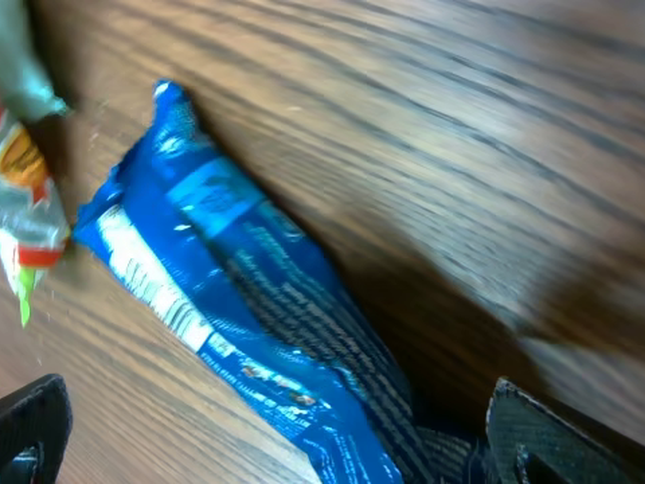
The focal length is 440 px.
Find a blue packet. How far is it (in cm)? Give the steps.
Location: (202, 248)
Edge pixels: (219, 375), (335, 275)
Apparent size = √((335 - 219)² + (375 - 275)²) = 153 px
Actual size ≈ 4.2 cm
Depth = focal length · actual size / apparent size = 440 · 4.2 / 153 = 12.1 cm
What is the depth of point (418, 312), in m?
0.120
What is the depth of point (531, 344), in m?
0.107
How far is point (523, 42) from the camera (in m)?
0.088
